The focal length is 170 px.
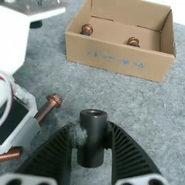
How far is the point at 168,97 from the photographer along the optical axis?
0.24 metres

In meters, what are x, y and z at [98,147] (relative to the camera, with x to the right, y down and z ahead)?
(0.004, 0.036, 0.114)

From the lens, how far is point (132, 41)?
0.29 metres

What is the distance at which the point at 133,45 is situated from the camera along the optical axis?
0.29 meters

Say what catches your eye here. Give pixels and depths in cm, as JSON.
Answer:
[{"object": "black sleeve", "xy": [91, 144], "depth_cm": 11.2}]

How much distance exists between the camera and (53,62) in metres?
0.27

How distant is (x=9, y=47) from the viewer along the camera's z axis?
11.2 cm

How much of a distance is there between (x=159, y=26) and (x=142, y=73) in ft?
0.47

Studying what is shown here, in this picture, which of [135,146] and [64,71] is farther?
[64,71]

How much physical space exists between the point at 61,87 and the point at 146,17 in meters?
0.22

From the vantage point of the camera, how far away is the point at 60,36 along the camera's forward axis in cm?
30.7

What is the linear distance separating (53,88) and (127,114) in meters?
0.10

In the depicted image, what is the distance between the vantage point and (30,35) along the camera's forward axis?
0.989 feet

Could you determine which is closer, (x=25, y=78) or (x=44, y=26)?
(x=25, y=78)

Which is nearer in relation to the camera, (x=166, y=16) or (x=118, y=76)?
(x=118, y=76)

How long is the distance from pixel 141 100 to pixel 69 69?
0.374 feet

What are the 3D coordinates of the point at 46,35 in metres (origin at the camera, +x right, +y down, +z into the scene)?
(-0.079, -0.098, 0.306)

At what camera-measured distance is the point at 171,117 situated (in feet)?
0.74
